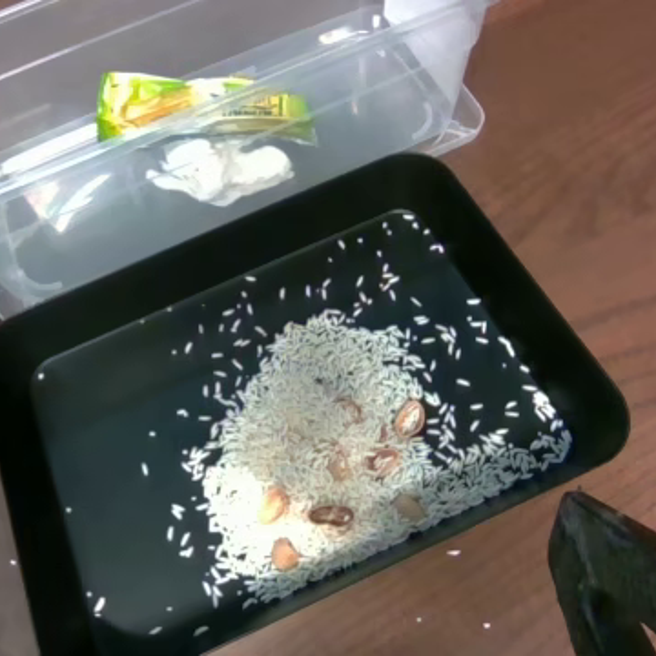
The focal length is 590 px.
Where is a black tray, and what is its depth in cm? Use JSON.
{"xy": [81, 363], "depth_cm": 33.3}
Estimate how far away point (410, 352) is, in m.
0.310
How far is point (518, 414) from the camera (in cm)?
28.9
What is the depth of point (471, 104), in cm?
36.8
